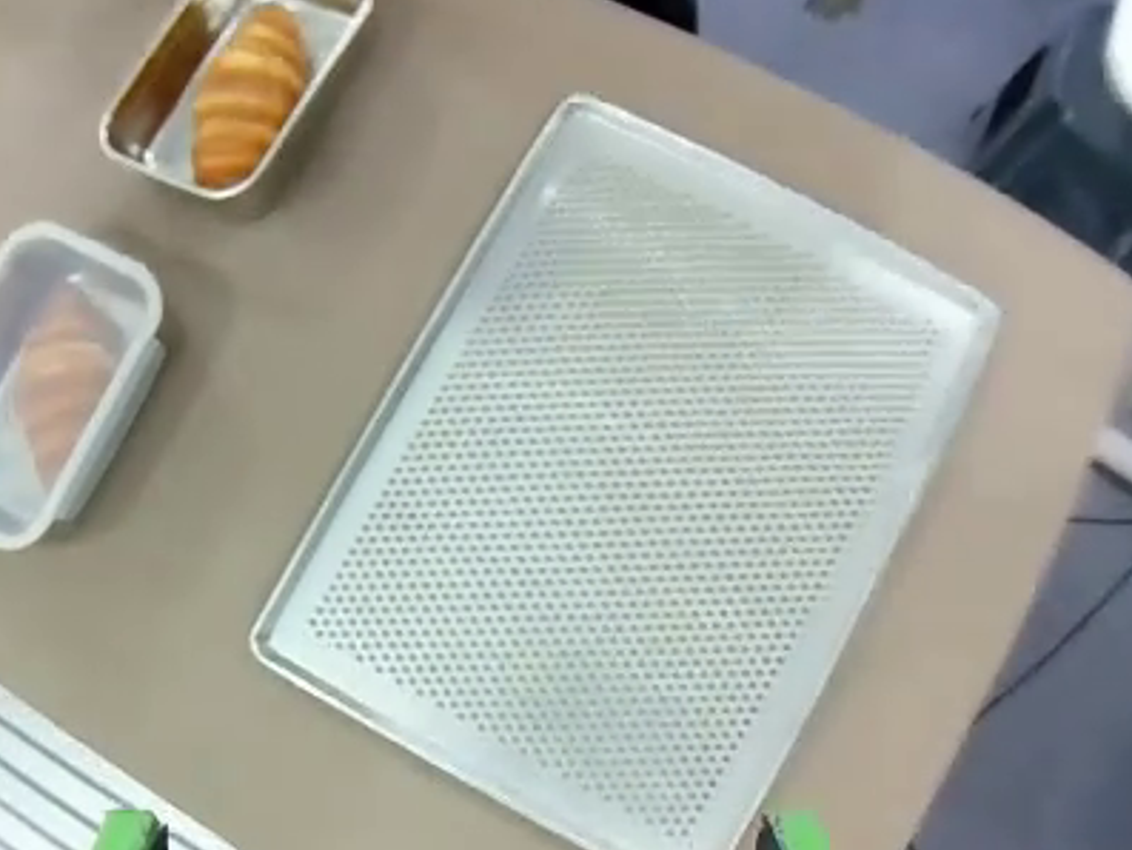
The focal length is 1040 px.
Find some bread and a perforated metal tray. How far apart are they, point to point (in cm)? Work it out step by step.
Bread: pixel (252, 86), depth ≈ 61.4 cm
Perforated metal tray: pixel (600, 540), depth ≈ 60.1 cm
Offset in the image plane ≈ 36.1 cm
Depth offset = 61.4 - 60.1 = 1.3 cm
Total distance = sqrt(offset in the image plane^2 + depth offset^2) = sqrt(36.1^2 + 1.3^2) = 36.1 cm
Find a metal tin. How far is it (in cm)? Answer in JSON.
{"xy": [143, 135], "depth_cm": 64.8}
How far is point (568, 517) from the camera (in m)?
0.605
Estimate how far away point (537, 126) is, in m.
0.637
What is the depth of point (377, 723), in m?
0.599
